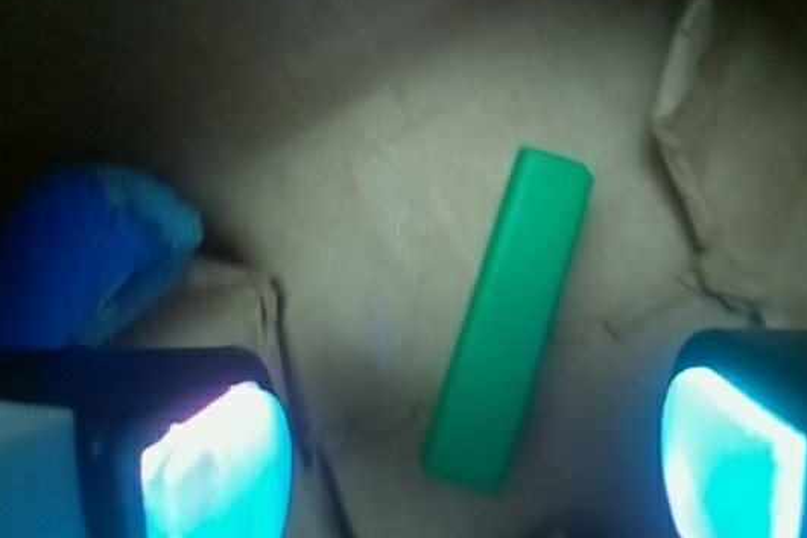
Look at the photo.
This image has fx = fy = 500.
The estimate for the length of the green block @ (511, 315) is 61 mm.
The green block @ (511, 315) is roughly 15 mm across.
